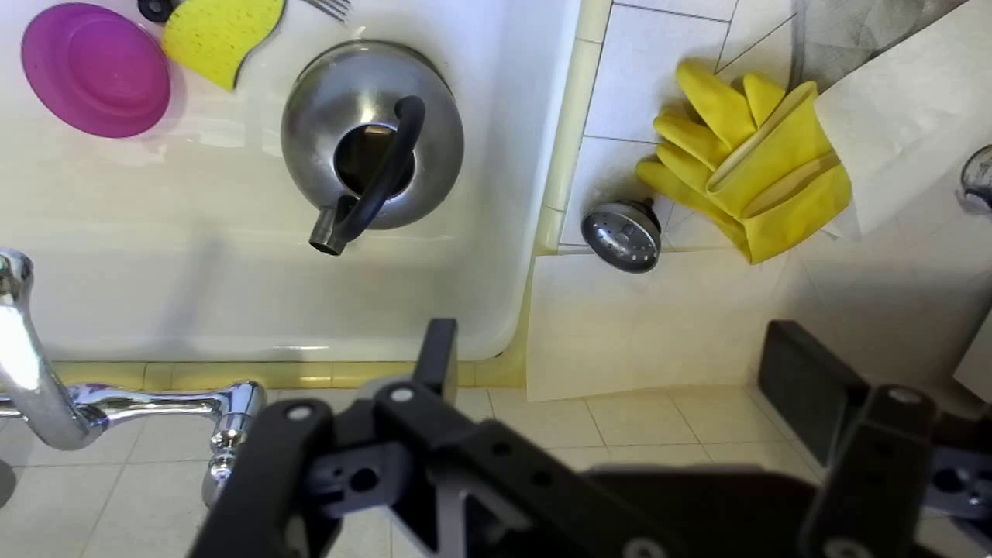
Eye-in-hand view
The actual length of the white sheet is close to 29.4 cm.
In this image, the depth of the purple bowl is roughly 57.0 cm.
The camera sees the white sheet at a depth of 63.9 cm.
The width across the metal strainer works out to 7.4 cm.
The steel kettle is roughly 18.2 cm across.
